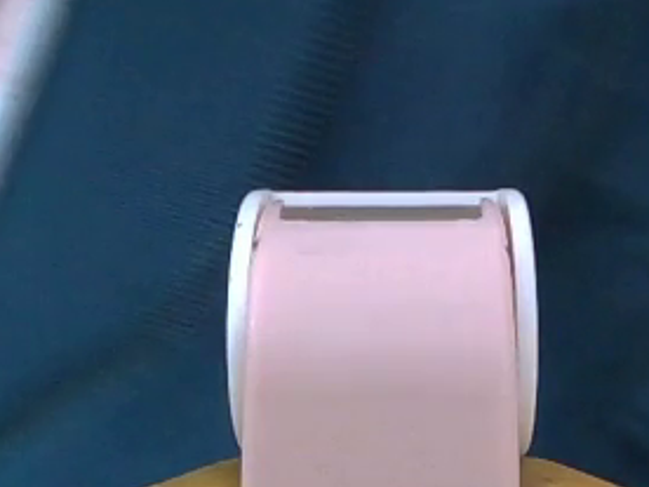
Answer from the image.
Operator: Say the depth of pixel (480, 264). (in inches) Digits only.
Robot: 2.9
Operator: what's the real distance pixel (325, 363) to the point at (382, 318)
(in inches) Digits only.
Robot: 0.2
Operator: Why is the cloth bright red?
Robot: It isn't; it's dark blue.
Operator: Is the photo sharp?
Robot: No, it looks soft and somewhat blurry, especially in the background.
Operator: What is the distance between pixel (276, 349) and pixel (342, 351), measured point to point (inches)? Digits only.
Robot: 0.2
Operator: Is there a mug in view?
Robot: No, no mug is visible.
